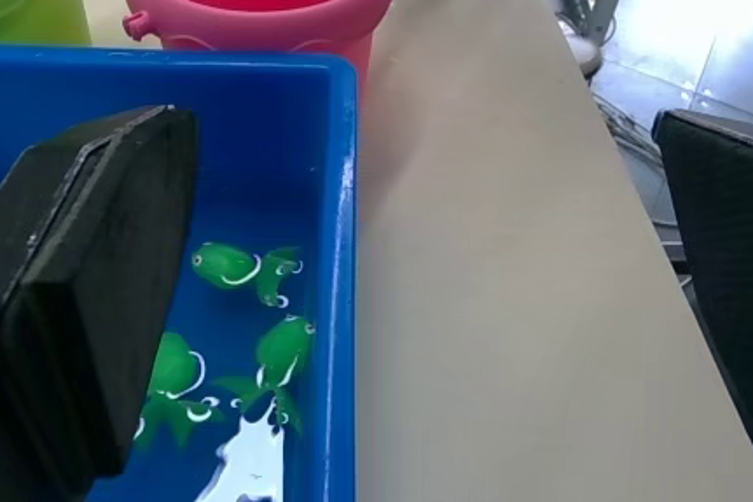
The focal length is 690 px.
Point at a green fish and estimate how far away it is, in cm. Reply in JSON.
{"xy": [219, 263], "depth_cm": 25.3}
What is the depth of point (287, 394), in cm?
22.6
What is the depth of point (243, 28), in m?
0.255
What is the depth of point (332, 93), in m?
0.247
